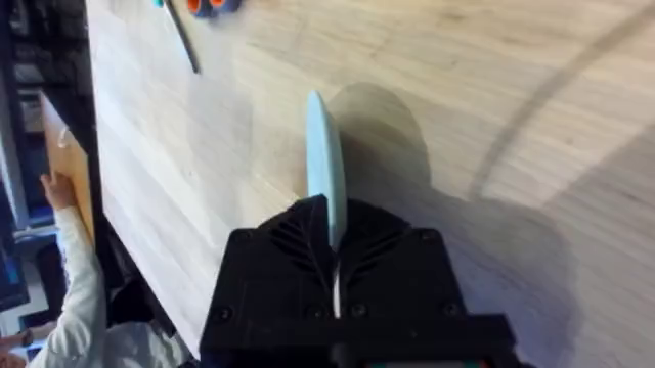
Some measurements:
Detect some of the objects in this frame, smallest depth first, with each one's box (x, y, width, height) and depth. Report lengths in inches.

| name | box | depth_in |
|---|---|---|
| wooden board | [87, 0, 568, 367] | 6.5 |
| wooden board | [40, 93, 54, 147] | 50.7 |

